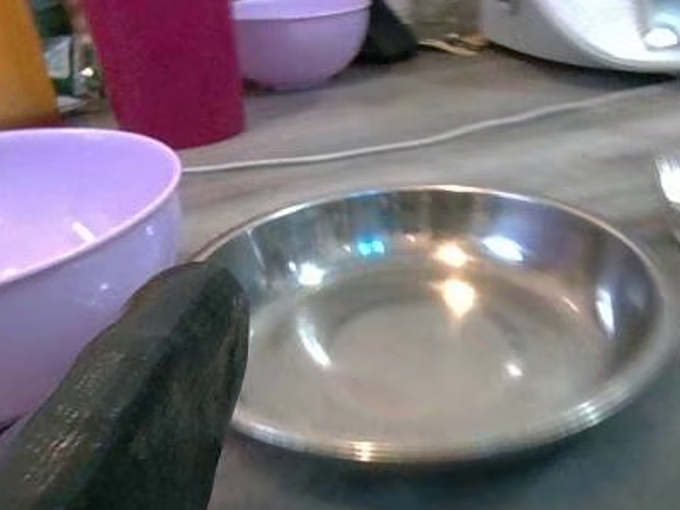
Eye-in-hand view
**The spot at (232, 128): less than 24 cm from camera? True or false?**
false

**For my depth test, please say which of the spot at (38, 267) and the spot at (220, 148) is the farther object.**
the spot at (220, 148)

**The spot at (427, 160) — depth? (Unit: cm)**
around 41.1 cm

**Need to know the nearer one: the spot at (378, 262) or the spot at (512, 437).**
the spot at (512, 437)

